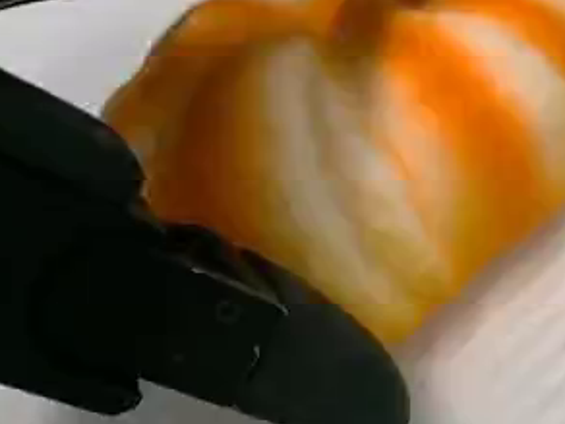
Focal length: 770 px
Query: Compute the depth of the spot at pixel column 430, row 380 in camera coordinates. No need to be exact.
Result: 142 mm
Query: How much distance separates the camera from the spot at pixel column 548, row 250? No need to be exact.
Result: 144 mm
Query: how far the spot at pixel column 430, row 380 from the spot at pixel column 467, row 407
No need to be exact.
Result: 8 mm
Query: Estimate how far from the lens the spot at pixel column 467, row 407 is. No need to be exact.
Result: 137 mm
